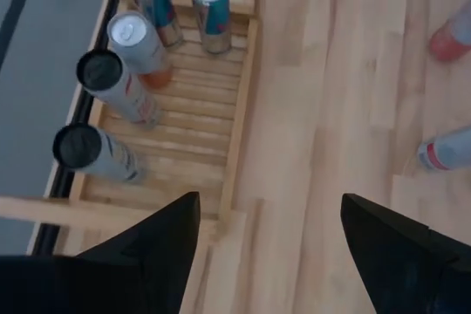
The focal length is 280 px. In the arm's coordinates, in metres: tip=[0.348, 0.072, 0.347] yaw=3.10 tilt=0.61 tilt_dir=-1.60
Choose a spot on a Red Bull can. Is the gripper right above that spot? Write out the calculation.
Red Bull can: pixel (216, 44)
Where the gripper would land: (261, 228)
Gap right in the picture ≈ -0.073 m
Gap up in the picture ≈ 0.293 m
Picture right, in the arm's axes = (cos(yaw), sin(yaw)) = (cos(3.10), sin(3.10)) = (-0.999, 0.042)
Picture up, in the arm's axes = (-sin(yaw), cos(yaw)) = (-0.042, -0.999)
Move = gap right × picture right + gap up × picture up = -0.073 × (-0.999, 0.042) + 0.293 × (-0.042, -0.999) = (0.061, -0.296) m
New position = tip + move = (0.348, 0.072) + (0.061, -0.296) = (0.409, -0.224) m
Length of the move = √(0.061² + (-0.296)²) = 0.302 m
Lined up (within 0.02 m)? 0.302 ≥ 0.02, so no
